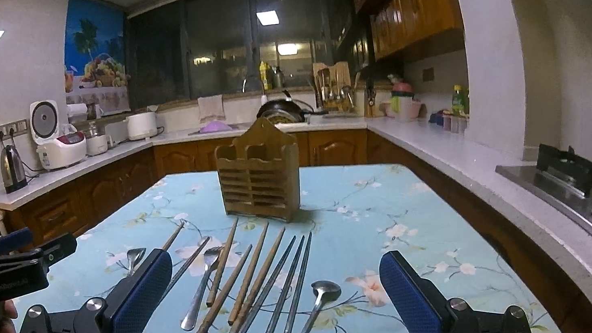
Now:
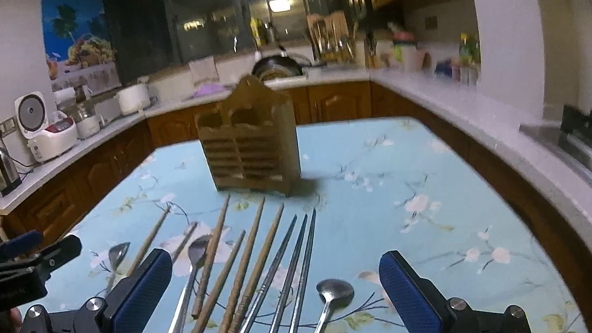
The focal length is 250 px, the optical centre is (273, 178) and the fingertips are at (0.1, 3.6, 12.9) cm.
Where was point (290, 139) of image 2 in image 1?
[294, 175]
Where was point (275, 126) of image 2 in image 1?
[283, 162]
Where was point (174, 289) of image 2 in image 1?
[190, 285]
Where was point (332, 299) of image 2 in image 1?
[323, 293]
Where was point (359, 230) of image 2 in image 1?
[346, 248]
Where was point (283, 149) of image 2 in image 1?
[288, 183]
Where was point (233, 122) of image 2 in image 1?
[248, 156]
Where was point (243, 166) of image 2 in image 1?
[253, 194]
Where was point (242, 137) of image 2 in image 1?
[254, 169]
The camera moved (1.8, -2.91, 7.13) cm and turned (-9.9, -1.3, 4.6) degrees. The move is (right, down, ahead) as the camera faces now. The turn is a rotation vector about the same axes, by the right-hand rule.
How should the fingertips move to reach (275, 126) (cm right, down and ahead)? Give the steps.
In image 1: (283, 162)
Lens distortion: small
Without the rotation = (283, 162) rotated by (9.9, 1.3, -4.6) degrees = (286, 117)
Shift in x = 286 - 275 = 11 px
Pixels from centre = 286 - 273 = 13 px
Depth = (focal length * move right - pixels from centre * move ahead) / shift = (250 * 1.8 - 13 * 7.13) / 11 = (450 - 92.69) / 11 = 357.31 / 11 = 32.5 cm
Right of the camera: about 0.2 cm
Down from the camera: about -6.9 cm
From the fingertips = (right, down, depth) - fingertips = (0.2, -6.9, 32.5) - (0.1, 3.6, 12.9) = (0.1, -10.5, 19.6) cm
Between the fingers? no
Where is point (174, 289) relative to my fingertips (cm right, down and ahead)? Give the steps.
In image 1: (190, 285)
Lens distortion: large, but it has little effect on this depth
Without the rotation = (190, 285) rotated by (9.9, 1.3, -4.6) degrees = (207, 242)
Shift in y = 242 - 289 = -47 px
Pixels from centre = 242 - 178 = 64 px
Depth = (focal length * move down - pixels from centre * move ahead) / shift = (250 * (-2.91) - 64 * 7.13) / (-47) = (-727.5 - 456.32) / (-47) = -1183.82 / (-47) = 25.2 cm
Right of the camera: about -11.4 cm
Down from the camera: about 13.0 cm
From the fingertips = (right, down, depth) - fingertips = (-11.4, 13.0, 25.2) - (0.1, 3.6, 12.9) = (-11.5, 9.4, 12.3) cm
Between the fingers? no
